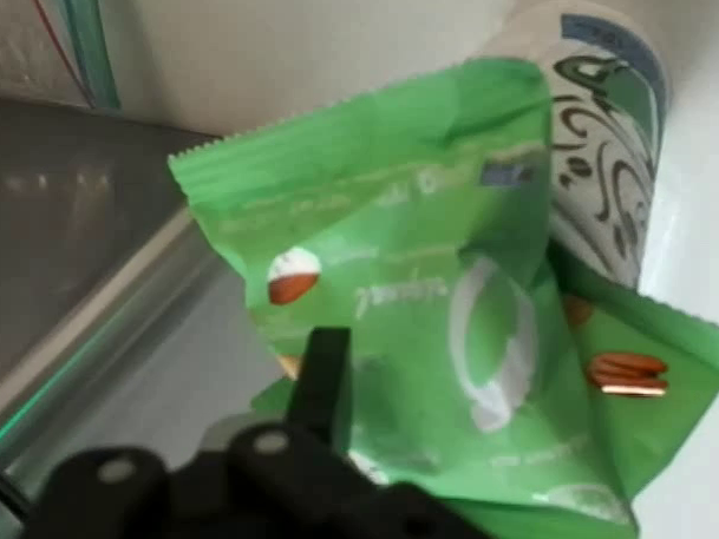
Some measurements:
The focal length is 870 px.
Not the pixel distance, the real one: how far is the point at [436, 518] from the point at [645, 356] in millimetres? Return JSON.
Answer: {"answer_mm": 85}
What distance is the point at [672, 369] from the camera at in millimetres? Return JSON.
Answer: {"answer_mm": 161}
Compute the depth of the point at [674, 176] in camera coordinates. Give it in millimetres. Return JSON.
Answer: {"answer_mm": 291}
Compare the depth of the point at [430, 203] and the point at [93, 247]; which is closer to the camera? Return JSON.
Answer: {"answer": "point at [430, 203]"}
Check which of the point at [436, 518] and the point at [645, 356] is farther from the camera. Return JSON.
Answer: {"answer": "point at [645, 356]"}
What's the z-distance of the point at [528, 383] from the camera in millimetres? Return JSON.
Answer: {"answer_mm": 147}
